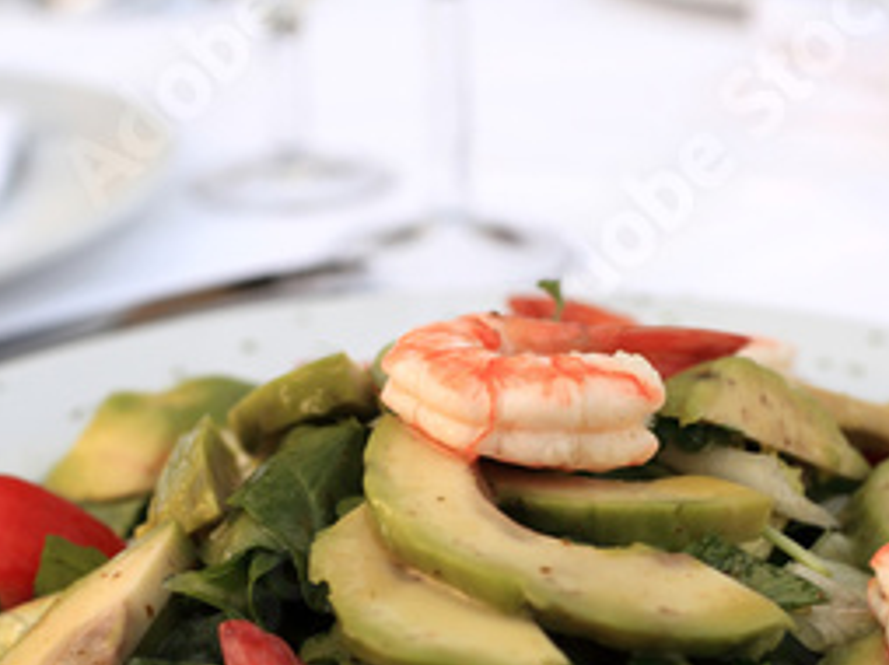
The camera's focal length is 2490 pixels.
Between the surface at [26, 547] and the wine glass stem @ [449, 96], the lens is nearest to the surface at [26, 547].
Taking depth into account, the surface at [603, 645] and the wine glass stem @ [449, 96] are 0.289 m apart.
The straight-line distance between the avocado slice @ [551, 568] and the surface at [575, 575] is 0.004 m.
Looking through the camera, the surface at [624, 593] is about 0.373 m away.
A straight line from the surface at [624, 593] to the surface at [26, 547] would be 0.123 m long.
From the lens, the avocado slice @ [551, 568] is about 0.374 m away.
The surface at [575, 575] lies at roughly 0.375 m from the camera.
